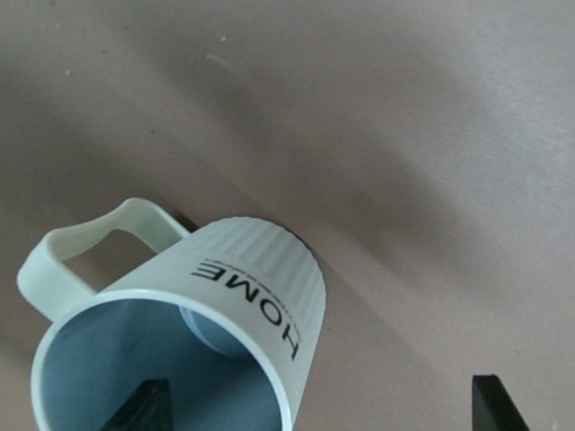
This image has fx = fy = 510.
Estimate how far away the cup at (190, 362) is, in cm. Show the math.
Real size ≈ 8.3 cm
Edge pixels: (43, 338), (304, 382)
Size in pixels = sqrt((304 - 43)^2 + (382 - 338)^2) = 265 px
Depth = focal length * real size / size in pixels = 510 * 8.3 / 265 = 16.0 cm
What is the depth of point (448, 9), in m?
0.20
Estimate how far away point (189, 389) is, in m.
0.22
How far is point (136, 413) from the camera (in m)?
0.13
